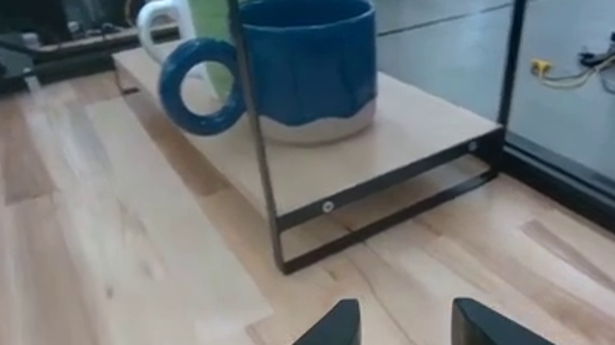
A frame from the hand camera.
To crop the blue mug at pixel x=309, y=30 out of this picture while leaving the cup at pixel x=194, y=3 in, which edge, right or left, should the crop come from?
right
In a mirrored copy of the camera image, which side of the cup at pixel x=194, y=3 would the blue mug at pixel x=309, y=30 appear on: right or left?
left
